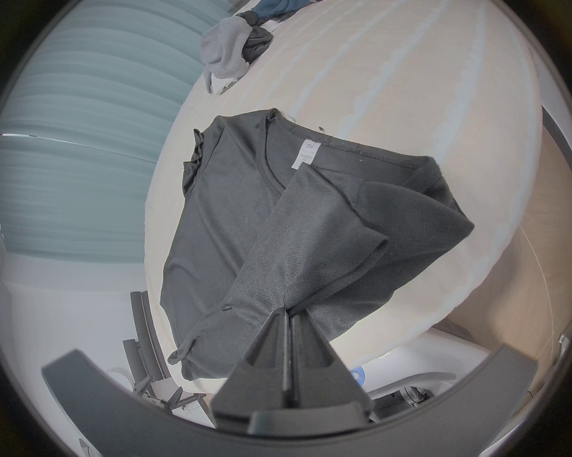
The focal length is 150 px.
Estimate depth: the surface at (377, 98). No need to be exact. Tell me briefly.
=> Looks like 10 cm.
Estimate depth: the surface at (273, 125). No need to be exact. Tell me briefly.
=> Looks like 17 cm.
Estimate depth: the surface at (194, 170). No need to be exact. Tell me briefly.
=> Looks like 28 cm.
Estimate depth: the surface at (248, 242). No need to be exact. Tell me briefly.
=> Looks like 17 cm.
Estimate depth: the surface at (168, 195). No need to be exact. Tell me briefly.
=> Looks like 45 cm.
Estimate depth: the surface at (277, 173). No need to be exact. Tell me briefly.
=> Looks like 16 cm.
